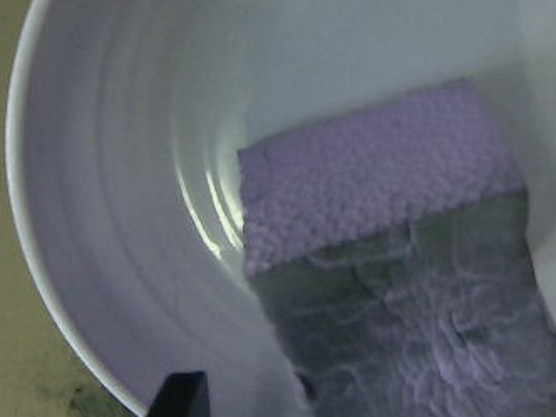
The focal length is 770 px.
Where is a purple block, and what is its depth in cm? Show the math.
Position in the image: (409, 283)
Endpoints: (276, 334), (528, 252)
Size in the image = √((528 − 276)² + (334 − 252)²) = 265 px
Actual size ≈ 5.0 cm
Depth = focal length × actual size / size in the image = 770 × 5.0 / 265 = 14.5 cm
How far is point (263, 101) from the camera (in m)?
0.192
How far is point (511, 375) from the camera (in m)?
0.158
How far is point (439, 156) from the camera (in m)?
0.160
